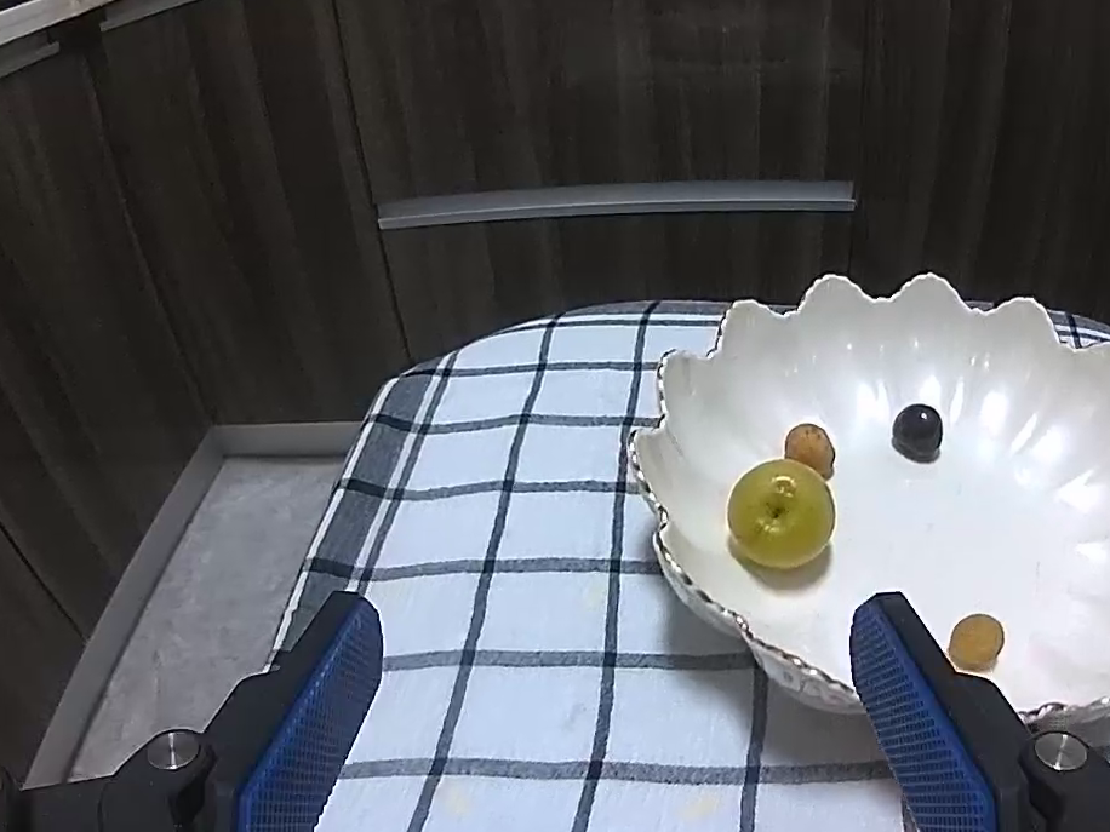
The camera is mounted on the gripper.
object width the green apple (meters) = 0.047
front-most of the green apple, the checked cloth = green apple
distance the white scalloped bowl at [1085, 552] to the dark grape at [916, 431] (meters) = 0.113
